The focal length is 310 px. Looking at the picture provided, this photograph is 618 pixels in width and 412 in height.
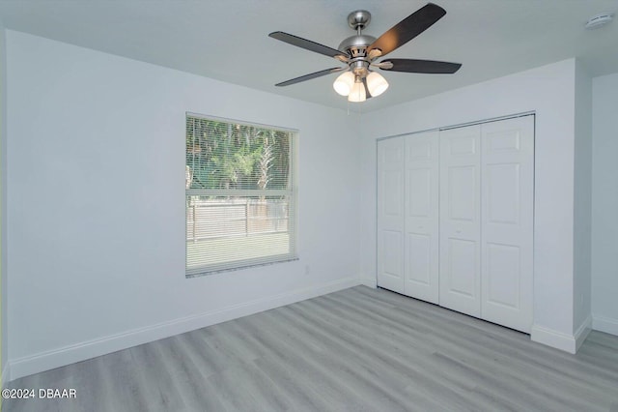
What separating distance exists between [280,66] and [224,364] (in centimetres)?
259

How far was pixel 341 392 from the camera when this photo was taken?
2141 millimetres

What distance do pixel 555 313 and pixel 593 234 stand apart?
992 mm

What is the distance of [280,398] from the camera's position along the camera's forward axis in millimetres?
2076

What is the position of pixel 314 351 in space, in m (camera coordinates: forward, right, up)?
(2.69, 0.05, -1.25)

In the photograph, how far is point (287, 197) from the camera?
13.0ft

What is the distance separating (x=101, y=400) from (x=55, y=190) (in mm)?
1589

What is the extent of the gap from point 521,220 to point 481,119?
111cm

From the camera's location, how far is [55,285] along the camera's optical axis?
96.3 inches

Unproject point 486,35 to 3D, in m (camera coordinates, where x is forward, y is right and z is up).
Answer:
(2.30, 1.31, 1.26)

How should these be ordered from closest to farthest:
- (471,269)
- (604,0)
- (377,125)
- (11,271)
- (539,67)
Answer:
1. (604,0)
2. (11,271)
3. (539,67)
4. (471,269)
5. (377,125)

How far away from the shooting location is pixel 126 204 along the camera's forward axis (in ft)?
9.03

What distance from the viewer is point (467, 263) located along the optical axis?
3457 millimetres

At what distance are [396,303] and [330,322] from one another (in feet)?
3.36

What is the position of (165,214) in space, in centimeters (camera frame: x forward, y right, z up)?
(296, -136, -8)

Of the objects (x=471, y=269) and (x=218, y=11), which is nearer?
(x=218, y=11)

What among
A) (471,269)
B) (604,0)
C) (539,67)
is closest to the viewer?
(604,0)

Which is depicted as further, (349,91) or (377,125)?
(377,125)

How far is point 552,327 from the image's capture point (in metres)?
2.79

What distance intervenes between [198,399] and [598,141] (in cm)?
420

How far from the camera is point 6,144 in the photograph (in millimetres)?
2246

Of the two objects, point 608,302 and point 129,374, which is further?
point 608,302

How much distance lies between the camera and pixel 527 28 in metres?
2.21
